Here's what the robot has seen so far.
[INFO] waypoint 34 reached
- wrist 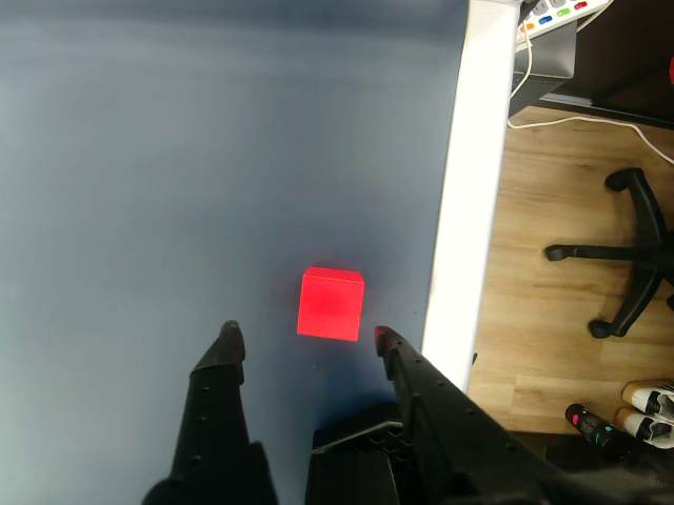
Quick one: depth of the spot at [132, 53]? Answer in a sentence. Seen from the camera, the spot at [132, 53] lies at a depth of 20.2 cm.
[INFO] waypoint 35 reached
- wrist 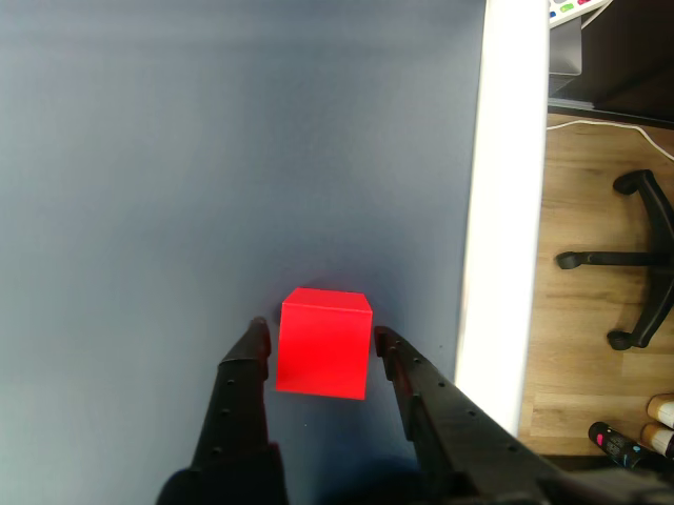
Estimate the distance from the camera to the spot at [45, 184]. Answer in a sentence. The spot at [45, 184] is at a depth of 16.4 cm.
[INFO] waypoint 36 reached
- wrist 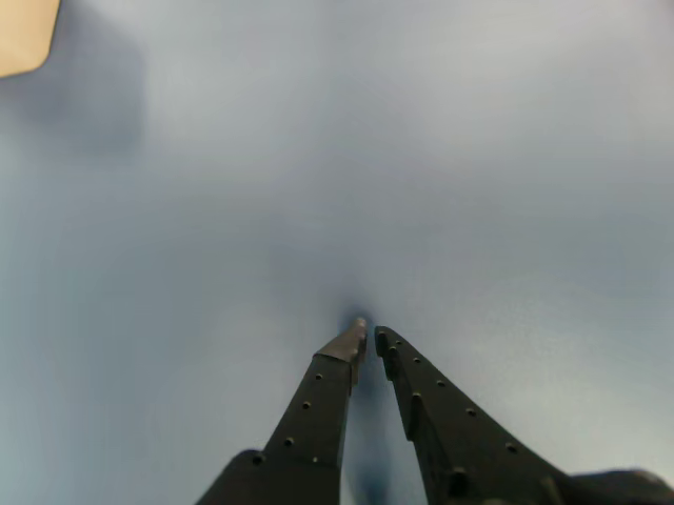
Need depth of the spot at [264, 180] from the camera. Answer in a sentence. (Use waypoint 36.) The range from the camera to the spot at [264, 180] is 13.0 cm.
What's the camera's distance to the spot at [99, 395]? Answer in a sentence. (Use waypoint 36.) Relative to the camera, the spot at [99, 395] sits at a depth of 13.7 cm.
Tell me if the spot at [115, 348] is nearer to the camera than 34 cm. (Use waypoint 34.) Yes.
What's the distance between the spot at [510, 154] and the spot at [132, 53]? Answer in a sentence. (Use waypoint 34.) The estimated distance from the spot at [132, 53] to the spot at [510, 154] is 125.2 cm.
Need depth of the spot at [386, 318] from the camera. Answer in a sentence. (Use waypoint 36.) From the lens, the spot at [386, 318] is about 11.9 cm away.
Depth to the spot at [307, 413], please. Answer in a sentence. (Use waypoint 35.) Measured from the camera, the spot at [307, 413] is 16.0 cm away.
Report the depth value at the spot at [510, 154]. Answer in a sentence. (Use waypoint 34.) Relative to the camera, the spot at [510, 154] sits at a depth of 104.9 cm.
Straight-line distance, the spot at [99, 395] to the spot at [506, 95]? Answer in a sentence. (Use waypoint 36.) Taking depth into account, the spot at [99, 395] and the spot at [506, 95] are 25.2 cm apart.
